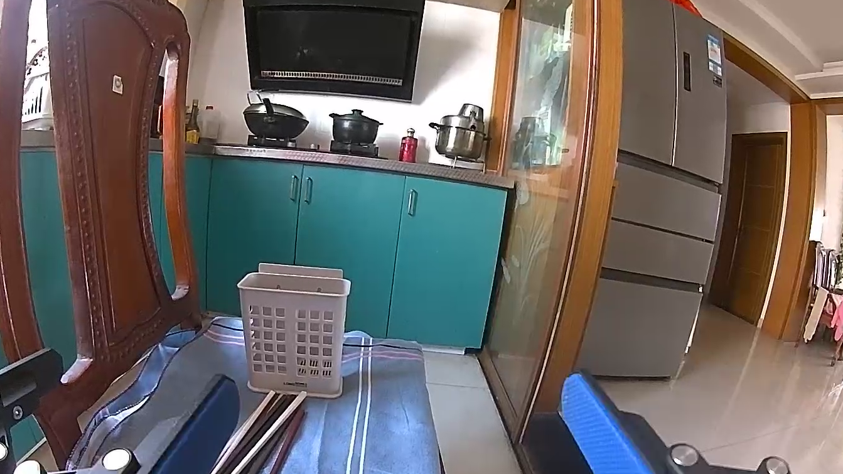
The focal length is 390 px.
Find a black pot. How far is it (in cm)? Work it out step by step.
Location: (356, 125)
Edges: (332, 126), (378, 126)
Size in pixels = 378 - 332 = 46 px
True size ~ 21.2 cm
Distance = focal length * true size / size in pixels = 390 * 21.2 / 46 = 179.7 cm
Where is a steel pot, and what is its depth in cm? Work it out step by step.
Location: (462, 131)
Edges: (435, 142), (486, 129)
Size in pixels = sqrt((486 - 435)**2 + (142 - 129)**2) = 53 px
True size ~ 26.5 cm
Distance = focal length * true size / size in pixels = 390 * 26.5 / 53 = 195.0 cm
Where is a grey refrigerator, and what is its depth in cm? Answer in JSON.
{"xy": [666, 184], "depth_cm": 135.4}
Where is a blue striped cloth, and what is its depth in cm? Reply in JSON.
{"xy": [371, 461], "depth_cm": 37.8}
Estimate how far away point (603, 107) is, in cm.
100.3
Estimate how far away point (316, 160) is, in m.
1.481
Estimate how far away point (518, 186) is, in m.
1.514
